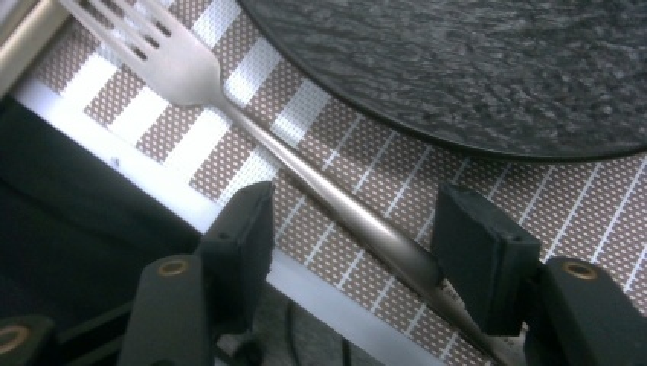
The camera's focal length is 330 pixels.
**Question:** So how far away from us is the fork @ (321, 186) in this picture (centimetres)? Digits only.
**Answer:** 10.9

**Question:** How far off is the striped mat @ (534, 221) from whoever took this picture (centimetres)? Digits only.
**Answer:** 10.9

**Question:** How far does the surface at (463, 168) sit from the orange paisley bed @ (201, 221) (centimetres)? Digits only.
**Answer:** orange paisley bed not found

